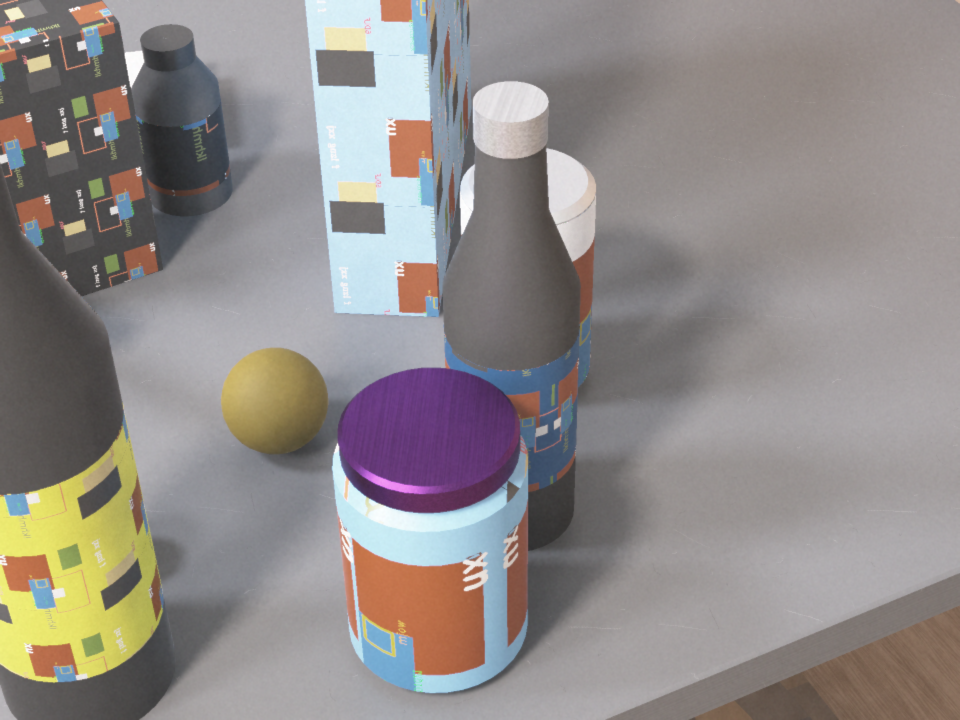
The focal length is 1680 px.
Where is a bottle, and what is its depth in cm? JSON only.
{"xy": [519, 297], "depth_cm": 69.8}
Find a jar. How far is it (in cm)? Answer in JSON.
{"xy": [433, 528], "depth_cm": 65.9}
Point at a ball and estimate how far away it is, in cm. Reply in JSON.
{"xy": [274, 400], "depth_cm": 81.1}
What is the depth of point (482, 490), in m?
0.66
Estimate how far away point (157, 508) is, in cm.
82.0
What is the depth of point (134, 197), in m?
0.92
